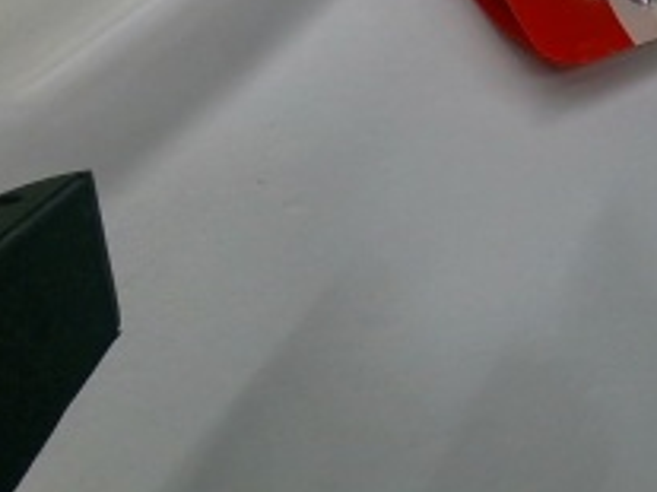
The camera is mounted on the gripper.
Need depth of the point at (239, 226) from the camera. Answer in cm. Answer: Close to 14.6 cm.
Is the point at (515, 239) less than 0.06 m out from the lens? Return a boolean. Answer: false
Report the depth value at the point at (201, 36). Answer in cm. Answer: Maybe 17.2 cm.
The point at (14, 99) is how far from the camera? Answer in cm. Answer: Its depth is about 17.2 cm.
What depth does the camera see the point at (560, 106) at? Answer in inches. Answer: Approximately 5.8 in.
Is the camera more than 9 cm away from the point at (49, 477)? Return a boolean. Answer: true
